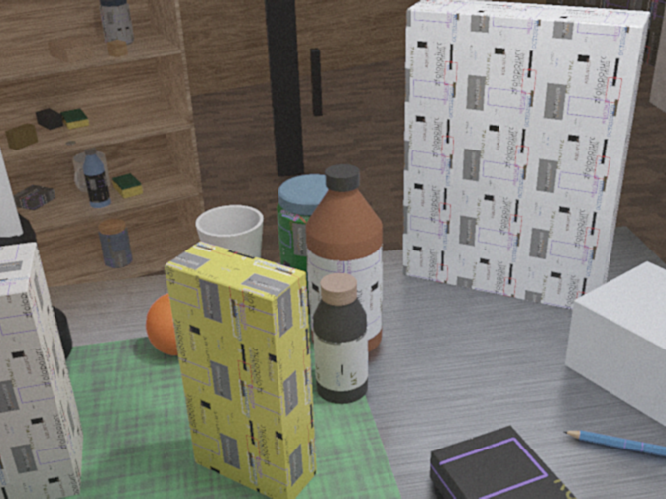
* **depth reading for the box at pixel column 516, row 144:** 75.2cm
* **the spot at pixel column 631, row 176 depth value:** 269.8cm
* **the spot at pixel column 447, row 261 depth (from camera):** 84.6cm
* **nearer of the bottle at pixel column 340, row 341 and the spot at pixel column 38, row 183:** the bottle at pixel column 340, row 341
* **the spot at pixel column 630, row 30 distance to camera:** 66.3cm
